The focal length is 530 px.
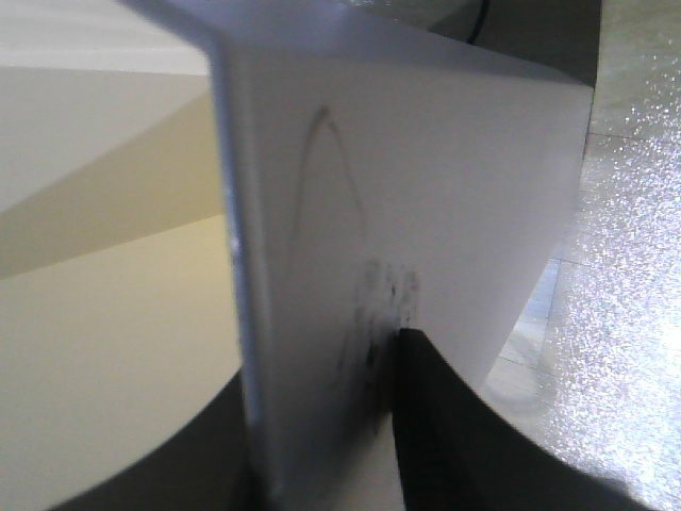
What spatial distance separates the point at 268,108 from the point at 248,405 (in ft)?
0.148

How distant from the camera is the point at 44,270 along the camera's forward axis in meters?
0.372

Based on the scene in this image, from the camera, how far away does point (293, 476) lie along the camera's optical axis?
0.086m

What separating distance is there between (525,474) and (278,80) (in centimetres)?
5.9

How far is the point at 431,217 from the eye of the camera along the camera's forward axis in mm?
129

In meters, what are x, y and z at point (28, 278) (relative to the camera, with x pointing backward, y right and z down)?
(-0.361, -0.215, 0.028)

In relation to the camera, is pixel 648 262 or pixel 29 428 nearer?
pixel 29 428

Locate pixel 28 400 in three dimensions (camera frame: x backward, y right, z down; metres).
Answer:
(-0.256, -0.153, 0.079)

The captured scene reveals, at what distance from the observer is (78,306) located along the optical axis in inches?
13.67

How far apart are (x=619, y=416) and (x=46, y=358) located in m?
0.577

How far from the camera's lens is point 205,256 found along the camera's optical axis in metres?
0.448

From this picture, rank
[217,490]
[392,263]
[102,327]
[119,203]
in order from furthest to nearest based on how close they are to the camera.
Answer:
[119,203], [102,327], [392,263], [217,490]

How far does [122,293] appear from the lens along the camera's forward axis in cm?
37.4

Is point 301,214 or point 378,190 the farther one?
point 378,190

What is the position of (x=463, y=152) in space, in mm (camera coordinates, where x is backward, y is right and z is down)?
(-141, 32, -23)

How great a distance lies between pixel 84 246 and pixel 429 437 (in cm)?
37.7

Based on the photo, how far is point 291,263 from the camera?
78 mm

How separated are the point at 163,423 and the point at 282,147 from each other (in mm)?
229

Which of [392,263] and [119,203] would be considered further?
[119,203]

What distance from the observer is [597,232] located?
23.05 inches

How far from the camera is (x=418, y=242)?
0.405ft

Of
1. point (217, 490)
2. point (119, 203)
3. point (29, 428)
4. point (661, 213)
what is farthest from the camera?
point (661, 213)

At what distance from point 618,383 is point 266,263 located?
0.629 m
